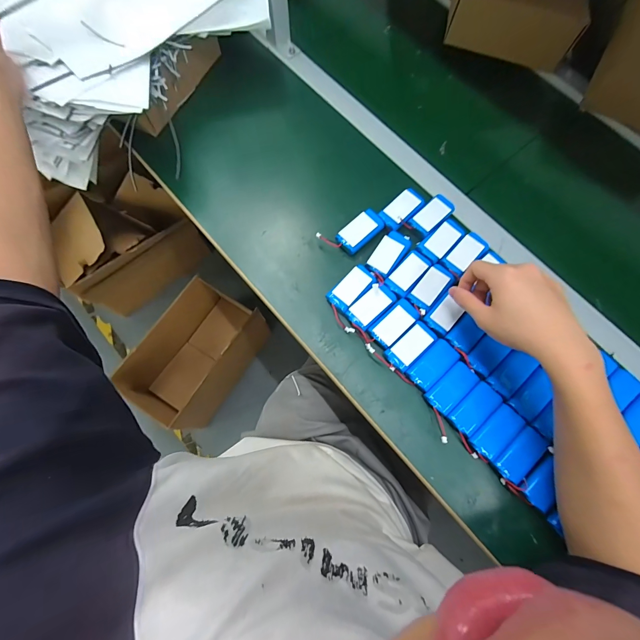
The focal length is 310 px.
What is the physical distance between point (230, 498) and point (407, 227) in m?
0.403

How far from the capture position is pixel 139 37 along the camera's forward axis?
1.486ft

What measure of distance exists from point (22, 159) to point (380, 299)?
41.4 centimetres

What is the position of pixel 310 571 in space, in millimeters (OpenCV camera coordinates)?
(-7, 193, 232)

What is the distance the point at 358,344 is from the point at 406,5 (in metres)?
0.857

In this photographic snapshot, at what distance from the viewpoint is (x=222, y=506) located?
0.925ft

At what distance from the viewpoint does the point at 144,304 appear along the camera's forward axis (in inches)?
49.98

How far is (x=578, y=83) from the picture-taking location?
597mm

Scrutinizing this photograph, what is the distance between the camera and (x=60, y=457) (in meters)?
0.204

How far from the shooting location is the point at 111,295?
1.077 meters

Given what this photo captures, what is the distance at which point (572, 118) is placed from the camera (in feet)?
2.010

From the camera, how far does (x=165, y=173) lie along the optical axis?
19.72 inches

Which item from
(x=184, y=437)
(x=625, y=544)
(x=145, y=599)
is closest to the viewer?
(x=145, y=599)

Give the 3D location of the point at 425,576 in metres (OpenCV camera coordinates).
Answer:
(0.102, 0.247, 0.288)

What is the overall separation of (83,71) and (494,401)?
2.173 ft

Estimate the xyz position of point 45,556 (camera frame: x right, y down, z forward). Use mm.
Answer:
(-138, 120, 159)

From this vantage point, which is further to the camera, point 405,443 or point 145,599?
point 405,443

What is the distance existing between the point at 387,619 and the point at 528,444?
10.21 inches

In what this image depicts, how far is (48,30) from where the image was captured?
0.425 meters

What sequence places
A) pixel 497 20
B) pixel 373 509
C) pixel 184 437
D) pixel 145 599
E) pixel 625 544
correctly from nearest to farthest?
pixel 145 599 → pixel 625 544 → pixel 373 509 → pixel 497 20 → pixel 184 437

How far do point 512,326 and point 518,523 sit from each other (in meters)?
0.244

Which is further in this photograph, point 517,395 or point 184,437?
point 184,437

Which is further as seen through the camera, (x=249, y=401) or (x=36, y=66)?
(x=249, y=401)
